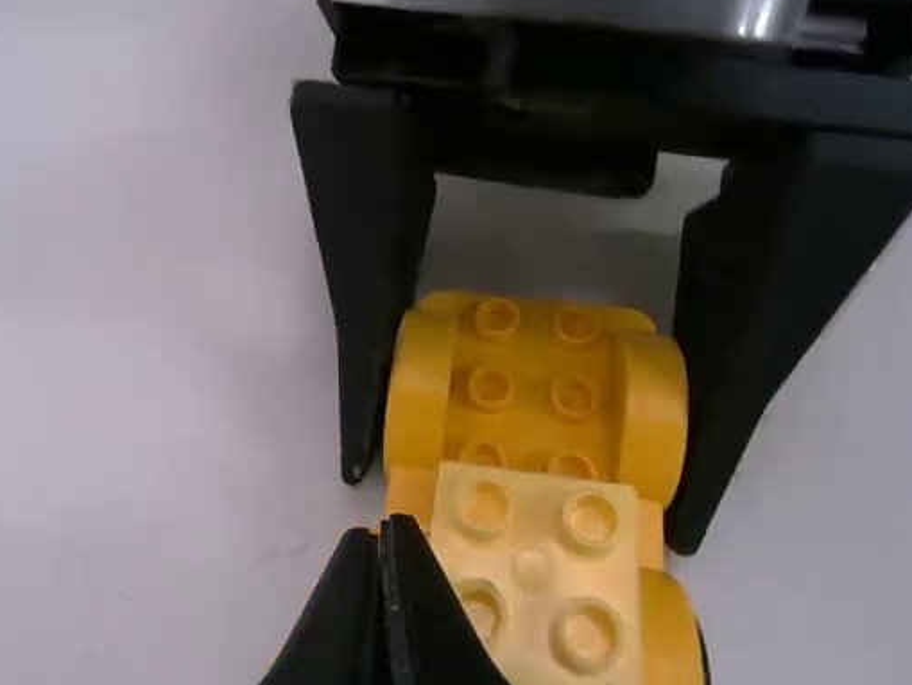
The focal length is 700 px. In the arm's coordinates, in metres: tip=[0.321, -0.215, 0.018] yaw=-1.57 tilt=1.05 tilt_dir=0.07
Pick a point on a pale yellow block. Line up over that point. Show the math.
Pale yellow block: at (542, 578)
Where the gripper would land: (415, 627)
Gap right in the image ≈ 0.022 m
Gap up in the image ≈ 0.000 m
Image right, in the arm's axes = (cos(yaw), sin(yaw)) = (cos(-1.57), sin(-1.57)) = (0.001, -1.000)
Image up, in the arm's axes = (-sin(yaw), cos(yaw)) = (1.000, 0.001)
Move = gap right × image right + gap up × image up = 0.022 × (0.001, -1.000) + 0.000 × (1.000, 0.001) = (0.000, -0.022) m
New position = tip + move = (0.321, -0.215) + (0.000, -0.022) = (0.321, -0.237) m
Distance to move = √(0.000² + (-0.022)²) = 0.022 m
Lined up before moving (within 0.02 m)? 0.022 ≥ 0.02, so no
